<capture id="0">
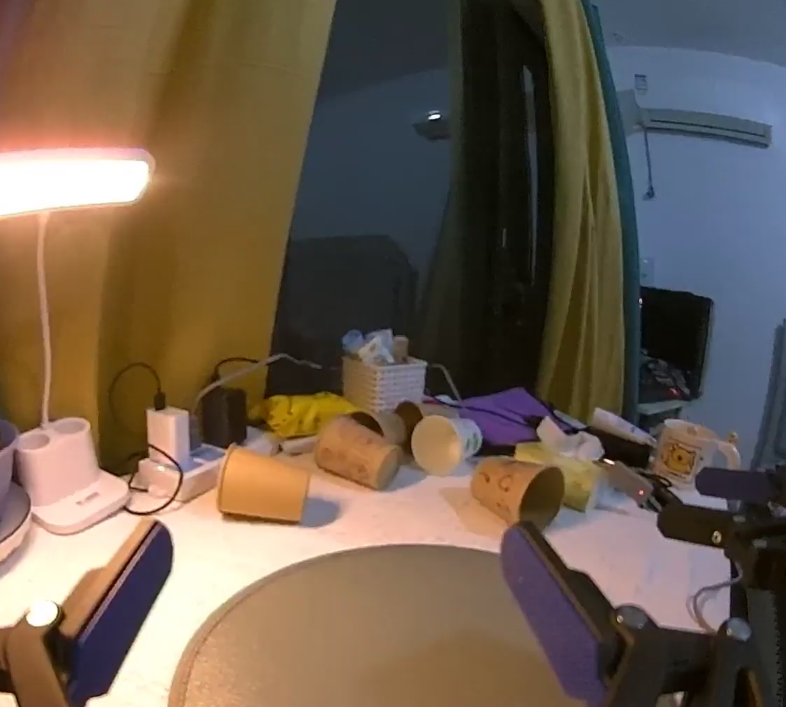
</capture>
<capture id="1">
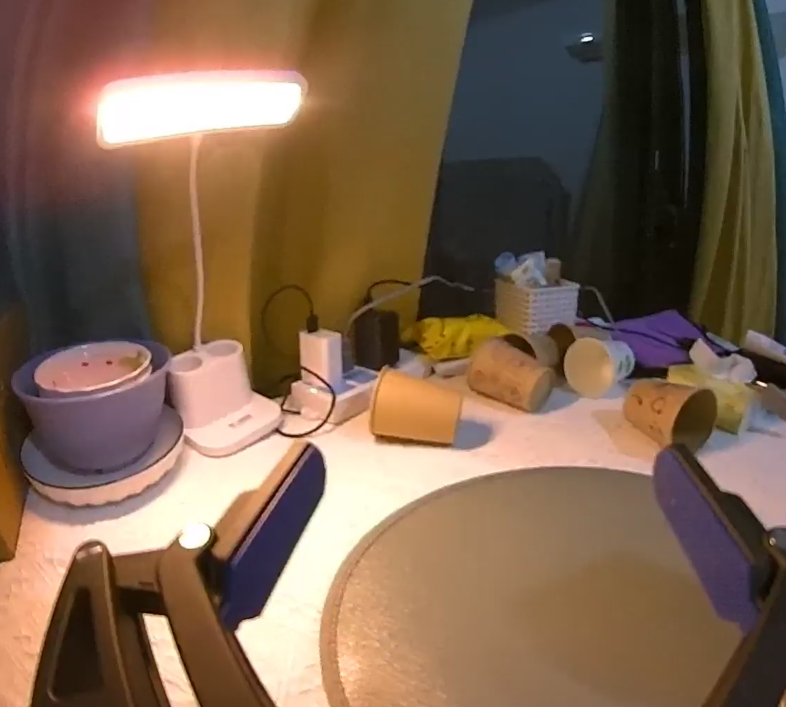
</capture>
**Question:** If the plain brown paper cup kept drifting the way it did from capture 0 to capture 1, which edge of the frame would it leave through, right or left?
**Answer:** Right.

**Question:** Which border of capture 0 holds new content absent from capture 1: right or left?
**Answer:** Right.

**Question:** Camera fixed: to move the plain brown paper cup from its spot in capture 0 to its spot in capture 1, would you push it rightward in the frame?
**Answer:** Yes.

